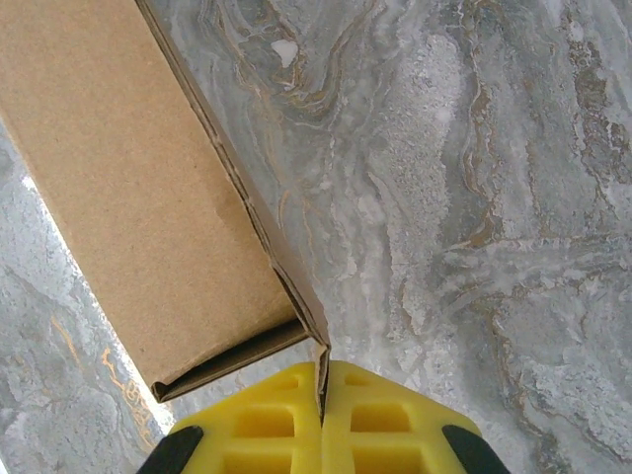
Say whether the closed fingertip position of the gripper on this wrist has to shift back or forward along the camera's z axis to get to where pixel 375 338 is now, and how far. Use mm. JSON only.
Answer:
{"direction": "forward", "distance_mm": 176}

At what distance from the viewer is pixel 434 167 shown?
0.937 ft

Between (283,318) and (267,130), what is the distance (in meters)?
0.205

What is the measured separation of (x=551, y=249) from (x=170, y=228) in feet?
0.930

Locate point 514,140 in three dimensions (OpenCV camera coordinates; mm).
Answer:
(151, -74, 293)

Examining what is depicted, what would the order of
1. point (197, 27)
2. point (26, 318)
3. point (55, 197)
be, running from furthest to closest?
point (197, 27), point (26, 318), point (55, 197)

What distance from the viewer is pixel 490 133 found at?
292 mm

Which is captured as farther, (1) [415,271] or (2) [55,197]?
(1) [415,271]

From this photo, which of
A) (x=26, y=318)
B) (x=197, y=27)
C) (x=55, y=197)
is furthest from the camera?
(x=197, y=27)

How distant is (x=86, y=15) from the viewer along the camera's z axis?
0.110 meters

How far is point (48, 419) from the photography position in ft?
0.804

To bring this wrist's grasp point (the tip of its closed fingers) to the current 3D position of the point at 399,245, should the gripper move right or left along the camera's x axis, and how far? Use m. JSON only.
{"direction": "right", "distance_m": 0.058}

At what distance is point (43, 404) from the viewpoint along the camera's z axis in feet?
0.806

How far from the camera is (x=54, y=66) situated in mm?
109

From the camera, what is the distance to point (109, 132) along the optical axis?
0.349 feet

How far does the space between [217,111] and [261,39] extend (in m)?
0.064

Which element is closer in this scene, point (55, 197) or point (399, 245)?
point (55, 197)

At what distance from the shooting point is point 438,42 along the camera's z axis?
296mm

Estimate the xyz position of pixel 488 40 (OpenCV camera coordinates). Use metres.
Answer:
(0.134, -0.154, 0.300)

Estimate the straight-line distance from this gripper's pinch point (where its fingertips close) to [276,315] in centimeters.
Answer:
2.0

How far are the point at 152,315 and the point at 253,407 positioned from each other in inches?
1.75

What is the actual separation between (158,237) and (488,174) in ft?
0.843

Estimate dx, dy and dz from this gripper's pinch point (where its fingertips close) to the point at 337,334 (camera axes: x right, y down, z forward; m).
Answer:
(0.013, 0.031, 0.173)

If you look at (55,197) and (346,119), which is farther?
(346,119)

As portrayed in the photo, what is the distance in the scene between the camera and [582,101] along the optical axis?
0.302 meters

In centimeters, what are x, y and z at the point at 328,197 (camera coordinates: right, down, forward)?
(0.8, -2.8, 27.6)

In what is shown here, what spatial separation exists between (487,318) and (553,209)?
9.9 cm
